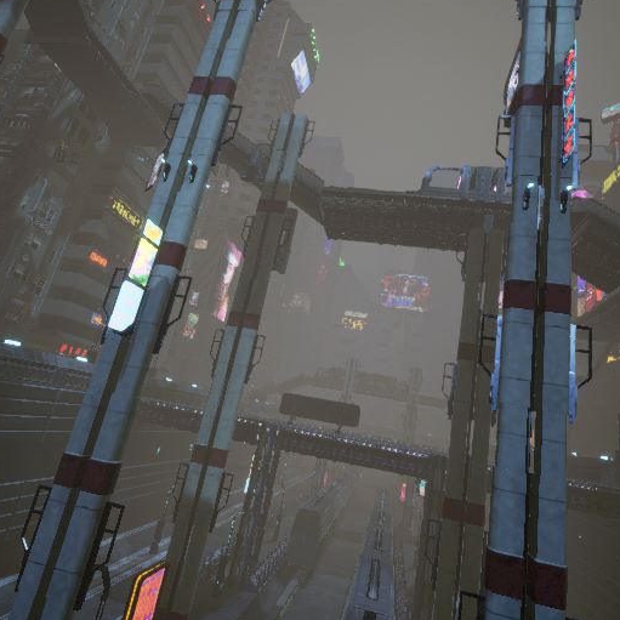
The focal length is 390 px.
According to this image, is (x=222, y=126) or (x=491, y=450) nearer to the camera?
(x=222, y=126)

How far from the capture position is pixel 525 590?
11.4m

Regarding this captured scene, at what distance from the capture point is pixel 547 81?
54.8 ft

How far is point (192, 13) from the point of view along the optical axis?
52043 mm

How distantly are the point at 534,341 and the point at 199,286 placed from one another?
6184cm

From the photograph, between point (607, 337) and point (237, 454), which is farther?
point (237, 454)

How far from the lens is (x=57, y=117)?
3897cm

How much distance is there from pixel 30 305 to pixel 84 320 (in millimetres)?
4608

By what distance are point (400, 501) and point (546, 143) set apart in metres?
69.8

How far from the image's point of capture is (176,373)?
64947 millimetres

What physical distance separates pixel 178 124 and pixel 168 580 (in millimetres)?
25155

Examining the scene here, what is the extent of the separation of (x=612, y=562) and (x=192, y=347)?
58.1 metres

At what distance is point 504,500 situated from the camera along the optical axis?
38.7ft

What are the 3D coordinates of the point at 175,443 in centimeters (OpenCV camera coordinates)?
(-1460, 1465, 4352)

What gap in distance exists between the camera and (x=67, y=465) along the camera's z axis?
49.3ft

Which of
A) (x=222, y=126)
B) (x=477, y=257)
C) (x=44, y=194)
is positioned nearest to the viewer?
(x=222, y=126)

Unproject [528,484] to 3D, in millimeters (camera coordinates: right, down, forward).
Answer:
(7155, 5709, 12181)

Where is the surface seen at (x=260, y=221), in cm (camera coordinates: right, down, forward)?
(-361, -660, 2936)

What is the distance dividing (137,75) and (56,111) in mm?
13059

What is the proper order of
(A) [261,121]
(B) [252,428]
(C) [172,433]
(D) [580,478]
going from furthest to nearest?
(A) [261,121] > (C) [172,433] > (D) [580,478] > (B) [252,428]

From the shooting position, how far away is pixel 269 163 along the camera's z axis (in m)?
30.9

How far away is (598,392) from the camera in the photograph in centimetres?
5094
